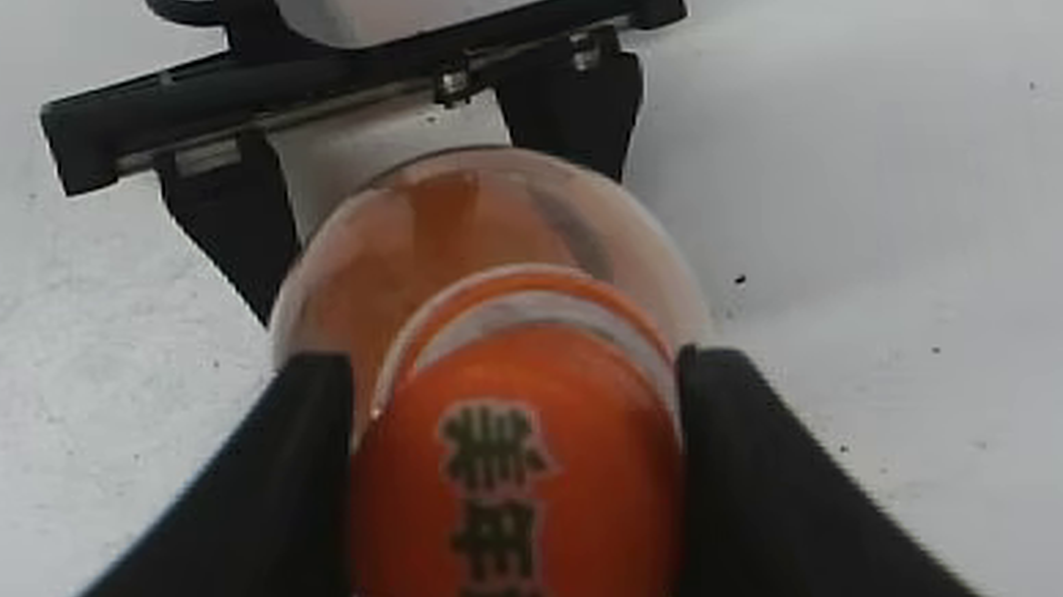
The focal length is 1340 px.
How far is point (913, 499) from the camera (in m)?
0.363
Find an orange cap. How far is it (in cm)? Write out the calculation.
Pixel: (516, 480)
Opposite edges: (352, 516), (680, 516)
Apparent size = 680 - 352 = 328 px
Actual size ≈ 2.6 cm
Distance from the camera = focal length × actual size / apparent size = 1340 × 2.6 / 328 = 10.6 cm
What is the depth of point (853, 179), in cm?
36.5
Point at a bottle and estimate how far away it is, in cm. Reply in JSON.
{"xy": [510, 305], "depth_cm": 11.7}
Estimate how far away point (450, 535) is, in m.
0.104
